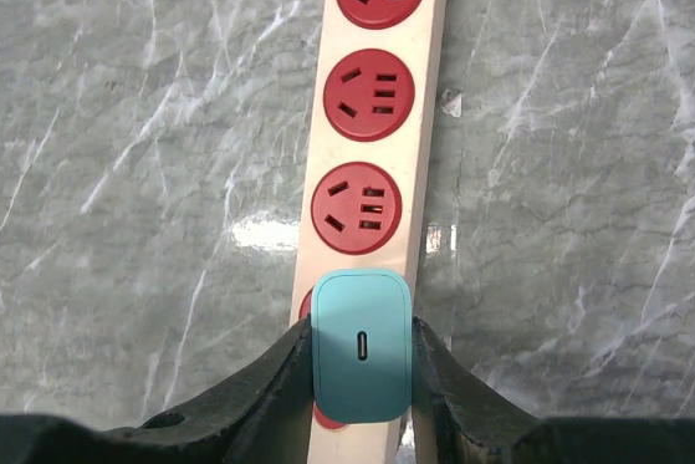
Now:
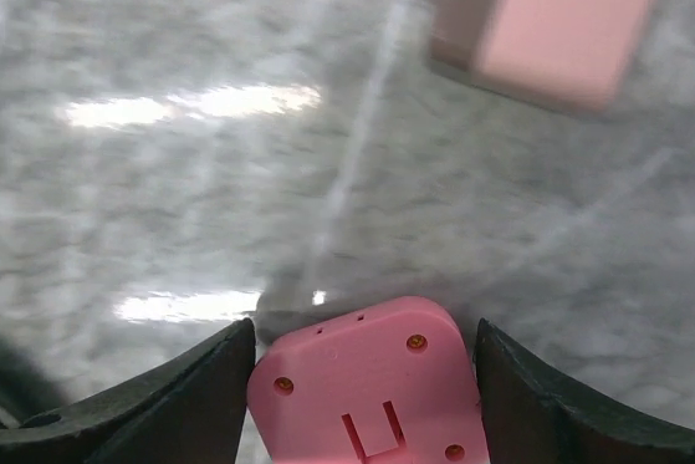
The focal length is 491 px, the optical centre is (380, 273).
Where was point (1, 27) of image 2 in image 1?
[617, 351]
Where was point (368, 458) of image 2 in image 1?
out of view
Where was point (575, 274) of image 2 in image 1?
out of view
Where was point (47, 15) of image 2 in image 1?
[655, 348]
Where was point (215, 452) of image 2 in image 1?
on the gripper
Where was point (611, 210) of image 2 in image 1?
out of view
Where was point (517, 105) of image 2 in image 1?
out of view
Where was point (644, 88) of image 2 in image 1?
out of view
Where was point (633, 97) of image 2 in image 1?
out of view
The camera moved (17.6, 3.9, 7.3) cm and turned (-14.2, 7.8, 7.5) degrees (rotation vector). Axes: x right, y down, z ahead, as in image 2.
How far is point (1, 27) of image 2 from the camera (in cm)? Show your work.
Same point in image 1: (617, 351)
Lens distortion: small
Corrected for the turn = (617, 351) rotated by (14.2, -7.8, -7.5) degrees = (539, 202)
Disparity in x = 539 - 1 = 538 px
Pixels from centre = 539 - 380 = 159 px
Depth = (focal length · move right - pixels from centre · move ahead) / disparity = (491 · 17.6 - 159 · 7.3) / 538 = (8641.6 - 1160.7) / 538 = 7480.9 / 538 = 13.9 cm
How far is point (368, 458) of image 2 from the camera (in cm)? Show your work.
Same point in image 1: out of view, so can't triangulate
Depth by eye ≈ 14.3 cm
